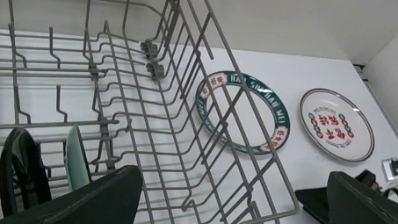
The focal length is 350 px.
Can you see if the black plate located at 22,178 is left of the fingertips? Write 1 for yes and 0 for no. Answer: 1
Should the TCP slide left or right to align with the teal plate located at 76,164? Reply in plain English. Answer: Relative to the gripper, the teal plate located at 76,164 is on the left.
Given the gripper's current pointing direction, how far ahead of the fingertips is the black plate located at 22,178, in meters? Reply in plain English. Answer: Looking down the gripper's axis, the fingertips are behind the black plate located at 22,178 by 0.092 m.
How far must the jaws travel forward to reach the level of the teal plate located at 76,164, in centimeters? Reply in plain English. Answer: Moving straight along its axis, the tool tip reaches the level of the teal plate located at 76,164 after 10.2 cm.
